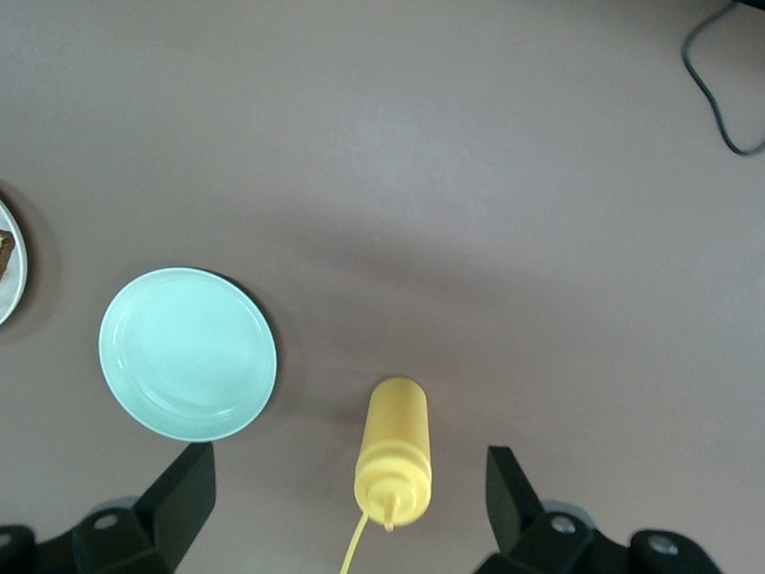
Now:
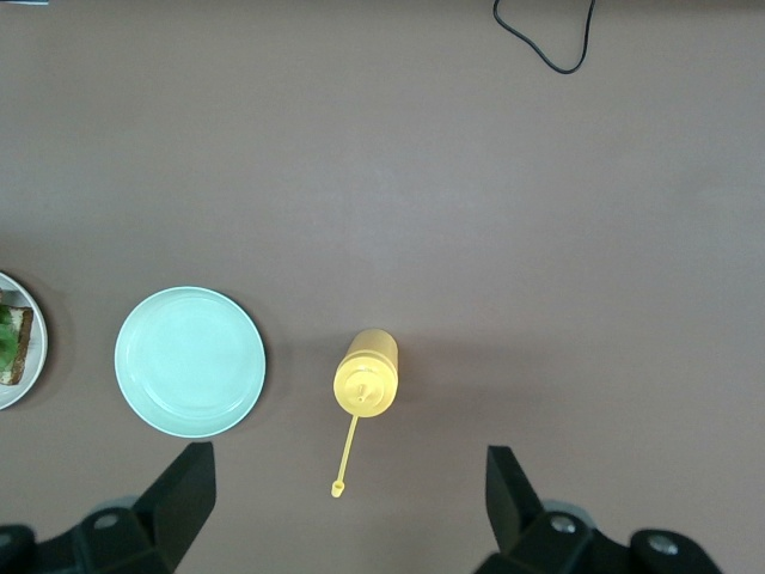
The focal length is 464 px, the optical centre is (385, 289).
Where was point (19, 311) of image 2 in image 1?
[0, 237]
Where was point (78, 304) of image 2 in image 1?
[71, 245]
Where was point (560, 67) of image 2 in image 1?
[735, 144]
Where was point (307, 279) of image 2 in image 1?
[348, 300]
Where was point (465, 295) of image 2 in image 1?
[521, 373]
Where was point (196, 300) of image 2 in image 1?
[212, 287]
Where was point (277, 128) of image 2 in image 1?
[366, 109]
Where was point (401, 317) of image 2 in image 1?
[441, 374]
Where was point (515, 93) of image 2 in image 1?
[668, 160]
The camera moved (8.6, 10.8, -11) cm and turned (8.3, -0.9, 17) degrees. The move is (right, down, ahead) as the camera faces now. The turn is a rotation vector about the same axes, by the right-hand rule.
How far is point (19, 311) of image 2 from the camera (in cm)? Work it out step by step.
In image 1: (0, 237)
Lens distortion: small
With the camera's turn undone = (0, 237) rotated by (-8.3, 0.9, -17) degrees = (19, 417)
Disparity in y = 417 - 311 = 106 px
Pixels from centre = 417 - 289 = 128 px
Depth = (focal length * move down - pixels from centre * move ahead) / disparity = (464 * 10.8 - 128 * (-11)) / 106 = (5011.2 - (-1408)) / 106 = 6419.2 / 106 = 60.6 cm
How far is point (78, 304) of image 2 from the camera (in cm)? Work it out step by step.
In image 1: (71, 245)
Lens distortion: small
With the camera's turn undone = (71, 245) rotated by (-8.3, 0.9, -17) degrees = (89, 404)
Disparity in y = 404 - 304 = 100 px
Pixels from centre = 404 - 289 = 115 px
Depth = (focal length * move down - pixels from centre * move ahead) / disparity = (464 * 10.8 - 115 * (-11)) / 100 = (5011.2 - (-1265)) / 100 = 6276.2 / 100 = 62.8 cm
